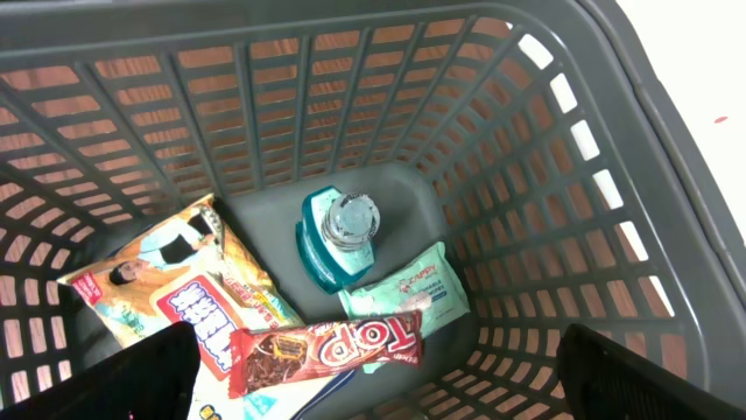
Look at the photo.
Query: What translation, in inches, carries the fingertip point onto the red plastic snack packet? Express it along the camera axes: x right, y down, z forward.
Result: (-2.1, 3.4, 8.9)
